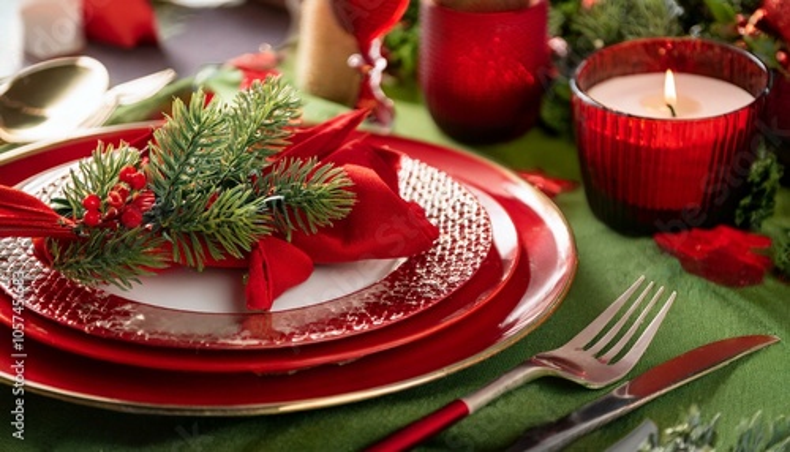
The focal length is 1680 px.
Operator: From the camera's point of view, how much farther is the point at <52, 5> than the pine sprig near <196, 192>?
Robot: 0.378 m
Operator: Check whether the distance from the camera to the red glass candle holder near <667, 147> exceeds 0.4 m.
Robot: yes
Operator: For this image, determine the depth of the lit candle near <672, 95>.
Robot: 0.818 m
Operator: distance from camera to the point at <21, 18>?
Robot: 1.091 m
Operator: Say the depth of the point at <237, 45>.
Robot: 1.109 m
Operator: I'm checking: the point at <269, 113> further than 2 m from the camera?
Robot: no
